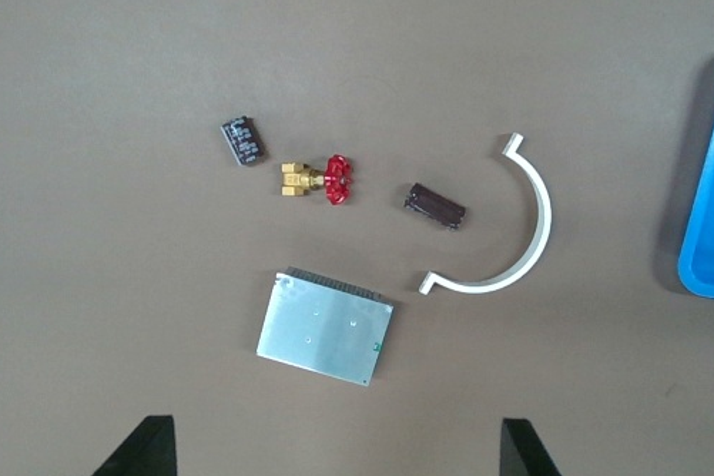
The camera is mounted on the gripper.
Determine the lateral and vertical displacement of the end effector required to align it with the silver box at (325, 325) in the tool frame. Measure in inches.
Left 1.6 inches, down 2.7 inches
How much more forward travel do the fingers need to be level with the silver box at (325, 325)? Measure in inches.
17.0 inches
